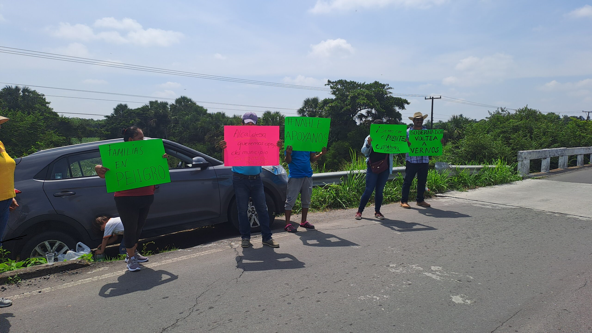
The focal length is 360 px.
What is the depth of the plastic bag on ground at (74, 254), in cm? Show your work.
Edge pixels: (59, 260), (89, 247)
Actual size: about 40.4 cm
Apparent size = sqrt((89 - 59)^2 + (260 - 247)^2) = 33 px
Depth = focal length * actual size / apparent size = 360 * 40.4 / 33 = 440.7 cm
